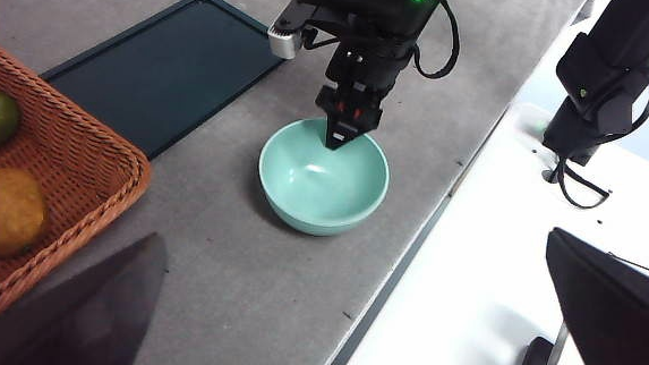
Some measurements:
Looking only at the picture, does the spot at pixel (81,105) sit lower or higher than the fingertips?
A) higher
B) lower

A

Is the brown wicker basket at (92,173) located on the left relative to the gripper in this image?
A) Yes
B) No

A

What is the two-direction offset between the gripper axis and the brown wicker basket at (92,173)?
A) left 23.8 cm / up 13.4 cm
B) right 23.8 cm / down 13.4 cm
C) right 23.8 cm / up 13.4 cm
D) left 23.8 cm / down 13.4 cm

D

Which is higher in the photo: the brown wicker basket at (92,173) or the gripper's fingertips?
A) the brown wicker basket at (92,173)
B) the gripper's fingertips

A

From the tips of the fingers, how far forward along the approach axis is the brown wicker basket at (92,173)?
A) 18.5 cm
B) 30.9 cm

B

